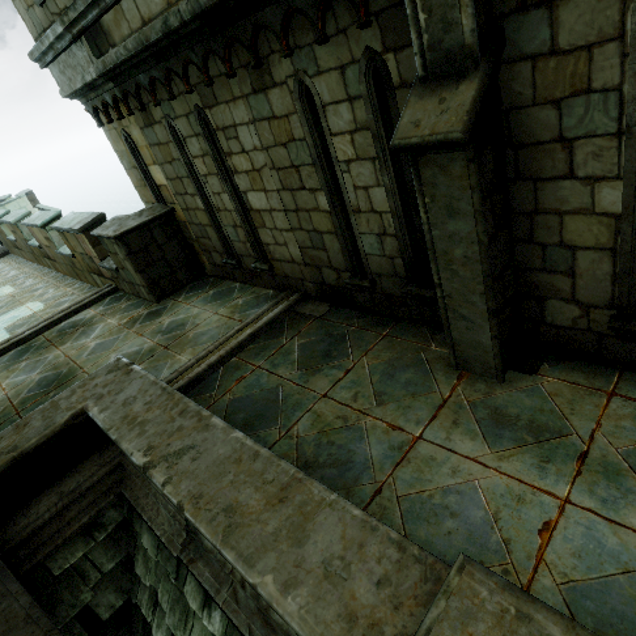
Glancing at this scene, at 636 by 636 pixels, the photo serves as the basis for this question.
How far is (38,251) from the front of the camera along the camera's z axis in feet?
49.2

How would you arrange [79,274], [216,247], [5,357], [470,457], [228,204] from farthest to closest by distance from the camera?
[79,274] > [5,357] > [216,247] > [228,204] > [470,457]

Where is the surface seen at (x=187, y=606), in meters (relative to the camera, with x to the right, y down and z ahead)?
(-1.15, 2.59, 3.96)

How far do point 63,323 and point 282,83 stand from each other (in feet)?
24.3

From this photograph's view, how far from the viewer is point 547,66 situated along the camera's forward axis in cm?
279

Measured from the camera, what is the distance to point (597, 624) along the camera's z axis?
2.34 meters

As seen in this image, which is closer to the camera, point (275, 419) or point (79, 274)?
point (275, 419)

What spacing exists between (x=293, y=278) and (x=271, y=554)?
466 centimetres

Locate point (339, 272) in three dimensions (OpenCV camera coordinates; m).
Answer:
(0.33, -0.65, 5.91)

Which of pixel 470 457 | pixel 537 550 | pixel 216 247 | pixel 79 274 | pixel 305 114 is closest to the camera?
pixel 537 550

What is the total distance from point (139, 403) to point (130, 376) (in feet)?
2.32

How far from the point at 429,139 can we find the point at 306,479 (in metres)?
2.63

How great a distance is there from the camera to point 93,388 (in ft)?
17.4

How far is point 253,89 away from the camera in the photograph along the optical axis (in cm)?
503

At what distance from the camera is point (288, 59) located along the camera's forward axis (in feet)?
14.4

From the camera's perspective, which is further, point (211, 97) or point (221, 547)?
point (211, 97)

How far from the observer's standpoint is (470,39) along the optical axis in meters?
2.77

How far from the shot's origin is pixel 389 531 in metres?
2.55

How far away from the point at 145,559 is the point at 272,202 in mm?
4567

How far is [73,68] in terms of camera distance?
7473 millimetres

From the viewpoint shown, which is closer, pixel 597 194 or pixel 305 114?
pixel 597 194

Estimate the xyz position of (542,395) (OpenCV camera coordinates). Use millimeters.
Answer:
(2121, 729, 3771)

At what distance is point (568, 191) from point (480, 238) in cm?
78
